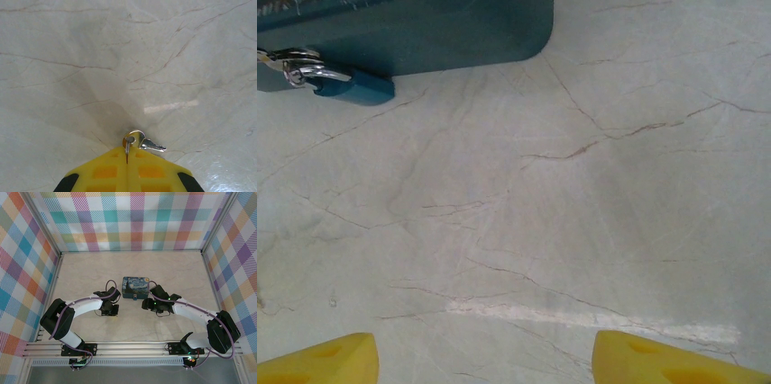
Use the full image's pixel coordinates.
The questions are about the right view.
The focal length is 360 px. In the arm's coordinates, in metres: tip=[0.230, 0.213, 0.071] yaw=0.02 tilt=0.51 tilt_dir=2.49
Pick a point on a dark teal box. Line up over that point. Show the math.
Dark teal box: at (446, 32)
Where the gripper would land: (542, 280)
Offset right in the picture ≈ -0.016 m
Offset up in the picture ≈ 0.085 m
Picture right, in the arm's axes = (cos(yaw), sin(yaw)) = (cos(0.02), sin(0.02)) = (1.000, 0.020)
Picture up, in the arm's axes = (-sin(yaw), cos(yaw)) = (-0.020, 1.000)
Move = offset right × picture right + offset up × picture up = -0.016 × (1.000, 0.020) + 0.085 × (-0.020, 1.000) = (-0.018, 0.085) m
Target = tip + move = (0.230, 0.213) + (-0.018, 0.085) = (0.212, 0.298) m
Length of the move = √((-0.018)² + 0.085²) = 0.087 m
Lined up before moving (within 0.02 m)? 0.087 ≥ 0.02, so no
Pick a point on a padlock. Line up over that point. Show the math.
Padlock: at (342, 85)
Where the gripper would land: (542, 280)
Offset right in the picture ≈ -0.074 m
Offset up in the picture ≈ 0.081 m
Picture right, in the arm's axes = (cos(yaw), sin(yaw)) = (cos(0.02), sin(0.02)) = (1.000, 0.020)
Picture up, in the arm's axes = (-sin(yaw), cos(yaw)) = (-0.020, 1.000)
Move = offset right × picture right + offset up × picture up = -0.074 × (1.000, 0.020) + 0.081 × (-0.020, 1.000) = (-0.076, 0.080) m
Target = tip + move = (0.230, 0.213) + (-0.076, 0.080) = (0.154, 0.293) m
Length of the move = √((-0.076)² + 0.080²) = 0.110 m
Lined up before moving (within 0.02 m)? 0.110 ≥ 0.02, so no
